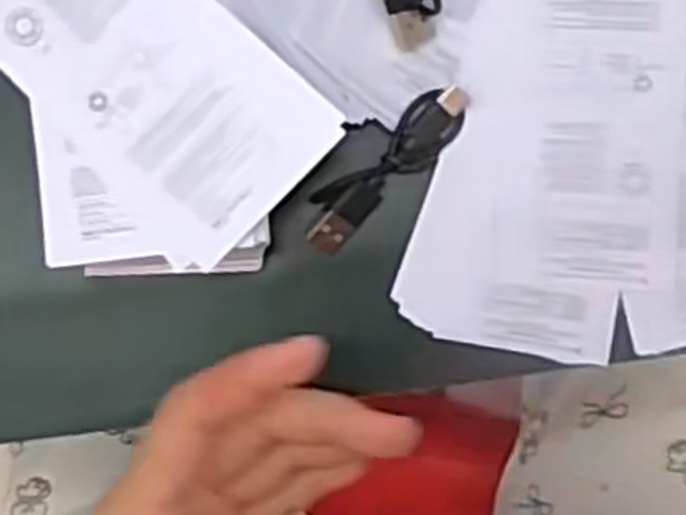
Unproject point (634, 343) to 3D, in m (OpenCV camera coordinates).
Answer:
(0.090, 0.027, 0.345)

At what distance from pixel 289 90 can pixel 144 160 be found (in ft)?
0.150

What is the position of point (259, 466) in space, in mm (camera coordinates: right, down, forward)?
(-25, 62, 323)

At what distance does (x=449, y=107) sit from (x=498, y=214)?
38mm

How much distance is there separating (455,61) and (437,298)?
7.4 cm

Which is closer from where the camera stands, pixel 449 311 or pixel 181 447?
pixel 181 447

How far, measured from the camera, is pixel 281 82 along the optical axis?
0.296m

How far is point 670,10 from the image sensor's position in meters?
0.342

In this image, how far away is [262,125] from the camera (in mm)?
299

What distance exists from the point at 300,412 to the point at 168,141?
0.283ft

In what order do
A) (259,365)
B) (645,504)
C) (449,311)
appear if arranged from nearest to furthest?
(259,365) < (449,311) < (645,504)

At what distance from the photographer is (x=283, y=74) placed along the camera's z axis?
0.972 ft

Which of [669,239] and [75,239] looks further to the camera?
[669,239]

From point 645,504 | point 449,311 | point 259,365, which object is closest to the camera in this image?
point 259,365

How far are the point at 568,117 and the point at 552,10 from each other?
0.034 meters

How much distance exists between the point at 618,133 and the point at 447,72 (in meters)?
0.057

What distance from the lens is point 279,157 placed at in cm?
30.0

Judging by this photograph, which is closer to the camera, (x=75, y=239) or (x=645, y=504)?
(x=75, y=239)

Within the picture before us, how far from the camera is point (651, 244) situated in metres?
0.344

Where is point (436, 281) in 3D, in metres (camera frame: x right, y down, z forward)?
(0.029, 0.007, 0.343)

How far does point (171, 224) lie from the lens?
0.987 ft

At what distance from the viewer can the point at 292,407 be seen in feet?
1.029

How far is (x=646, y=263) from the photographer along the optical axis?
0.344m
